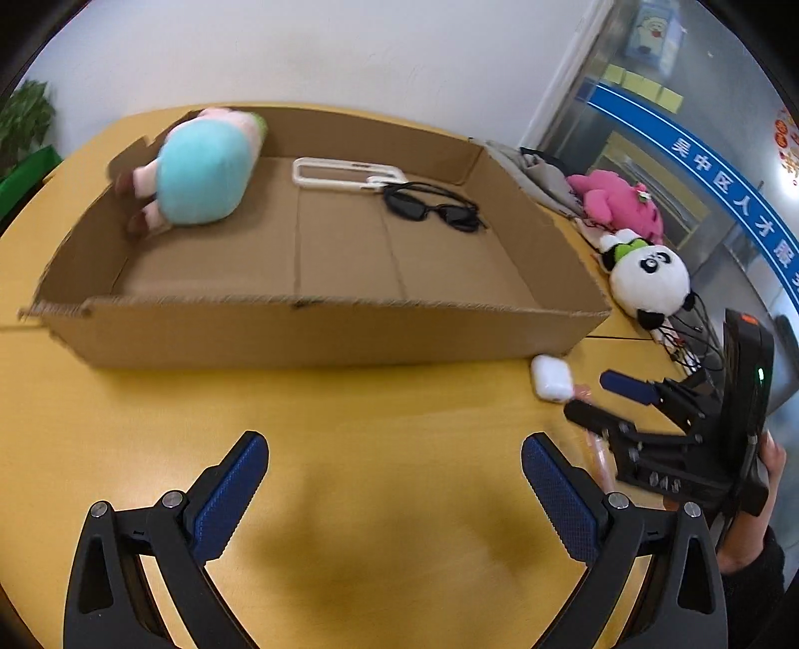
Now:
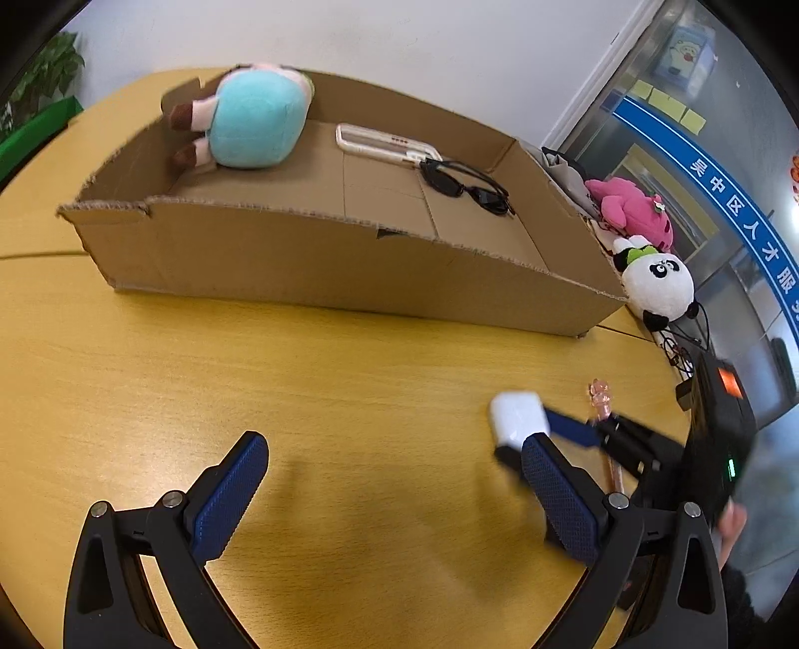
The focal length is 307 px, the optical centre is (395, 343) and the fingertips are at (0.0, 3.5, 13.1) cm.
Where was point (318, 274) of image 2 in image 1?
[255, 344]
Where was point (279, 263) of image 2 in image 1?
[216, 339]
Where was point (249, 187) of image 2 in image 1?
[203, 245]
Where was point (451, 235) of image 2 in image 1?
[413, 270]
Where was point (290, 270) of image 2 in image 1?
[228, 344]
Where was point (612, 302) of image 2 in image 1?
[593, 319]
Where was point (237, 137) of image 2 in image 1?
[184, 198]
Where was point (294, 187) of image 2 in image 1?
[247, 239]
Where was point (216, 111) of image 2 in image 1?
[159, 175]
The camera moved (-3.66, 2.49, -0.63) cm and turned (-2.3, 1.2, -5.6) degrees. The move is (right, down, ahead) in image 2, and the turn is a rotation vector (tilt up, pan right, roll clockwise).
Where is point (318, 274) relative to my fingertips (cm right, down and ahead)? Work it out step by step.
In image 1: (255, 344)
Lens distortion: too large to triangulate
Depth ≈ 16.1 cm
Right of the camera ≈ -4.2 cm
Down from the camera ≈ -3.7 cm
From the fingertips = (right, down, depth) - fingertips = (-4.2, -3.7, 16.1) - (0.0, 3.5, 13.1) = (-4.2, -7.2, 3.0) cm
Is that point where the fingertips would close? no
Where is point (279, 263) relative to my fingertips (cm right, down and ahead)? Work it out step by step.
In image 1: (216, 339)
Lens distortion: too large to triangulate
Depth ≈ 14.7 cm
Right of the camera ≈ -6.0 cm
Down from the camera ≈ -4.1 cm
From the fingertips = (right, down, depth) - fingertips = (-6.0, -4.1, 14.7) - (0.0, 3.5, 13.1) = (-6.0, -7.6, 1.6) cm
Is that point where the fingertips would close? no
